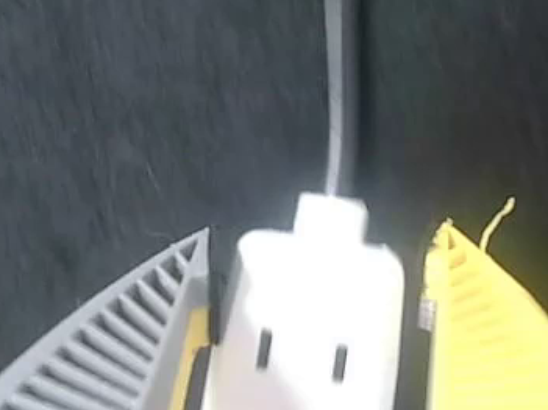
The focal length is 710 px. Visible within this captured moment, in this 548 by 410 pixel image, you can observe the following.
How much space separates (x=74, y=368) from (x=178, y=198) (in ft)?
0.209

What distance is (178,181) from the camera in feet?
0.510

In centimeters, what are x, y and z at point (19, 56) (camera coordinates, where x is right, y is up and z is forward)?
(-5.9, 3.4, 16.3)

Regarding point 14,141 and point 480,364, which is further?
point 14,141

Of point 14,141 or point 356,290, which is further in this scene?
point 14,141

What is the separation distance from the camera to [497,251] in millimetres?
144

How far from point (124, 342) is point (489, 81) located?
0.291 feet

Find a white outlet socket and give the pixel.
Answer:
(297, 398)

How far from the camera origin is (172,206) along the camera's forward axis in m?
0.156

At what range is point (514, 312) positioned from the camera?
0.106 metres

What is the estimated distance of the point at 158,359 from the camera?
9.9 cm

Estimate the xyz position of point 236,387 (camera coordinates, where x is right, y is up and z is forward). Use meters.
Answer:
(-0.006, -0.029, 0.117)

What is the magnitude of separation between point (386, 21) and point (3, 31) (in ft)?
0.289

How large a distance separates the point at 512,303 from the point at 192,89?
8.2cm

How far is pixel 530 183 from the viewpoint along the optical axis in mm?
142

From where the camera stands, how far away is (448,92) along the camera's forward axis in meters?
0.145

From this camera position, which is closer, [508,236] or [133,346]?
[133,346]

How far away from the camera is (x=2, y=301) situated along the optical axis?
16.5 centimetres
